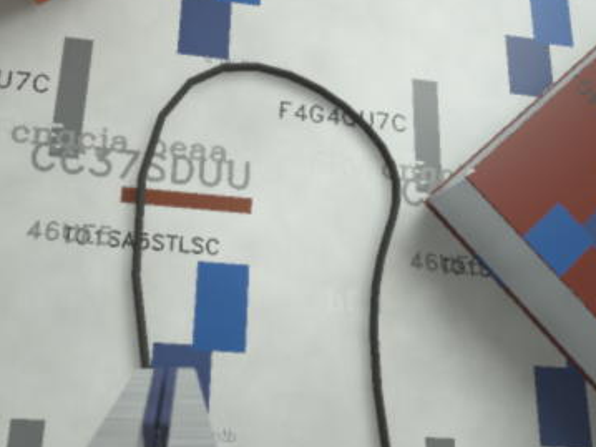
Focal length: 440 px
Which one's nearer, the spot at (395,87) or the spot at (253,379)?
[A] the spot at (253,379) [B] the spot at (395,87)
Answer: [A] the spot at (253,379)
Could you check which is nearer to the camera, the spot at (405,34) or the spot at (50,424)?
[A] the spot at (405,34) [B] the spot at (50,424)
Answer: [B] the spot at (50,424)
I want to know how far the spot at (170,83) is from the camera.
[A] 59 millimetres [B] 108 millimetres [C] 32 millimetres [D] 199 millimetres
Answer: [D] 199 millimetres
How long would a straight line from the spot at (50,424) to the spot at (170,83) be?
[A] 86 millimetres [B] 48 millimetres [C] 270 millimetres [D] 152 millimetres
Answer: [D] 152 millimetres
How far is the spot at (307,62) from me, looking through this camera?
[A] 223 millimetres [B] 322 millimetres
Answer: [A] 223 millimetres
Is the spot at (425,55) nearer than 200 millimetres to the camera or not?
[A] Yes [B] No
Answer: [B] No
